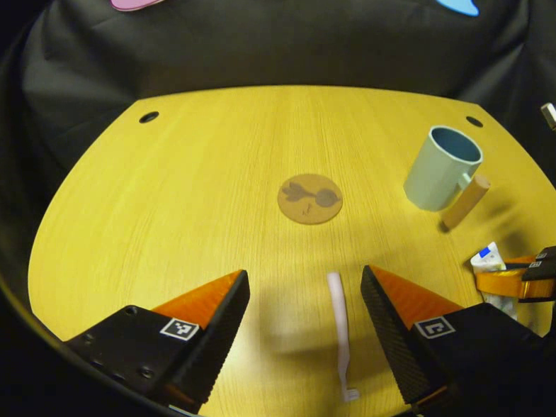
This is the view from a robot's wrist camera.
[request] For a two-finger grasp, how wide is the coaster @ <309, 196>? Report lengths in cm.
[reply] 7.7cm.
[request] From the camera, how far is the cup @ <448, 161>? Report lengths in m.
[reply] 0.196m.
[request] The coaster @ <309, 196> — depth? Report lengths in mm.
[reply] 274mm.
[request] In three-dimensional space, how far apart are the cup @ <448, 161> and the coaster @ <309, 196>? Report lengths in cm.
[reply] 16.6cm.
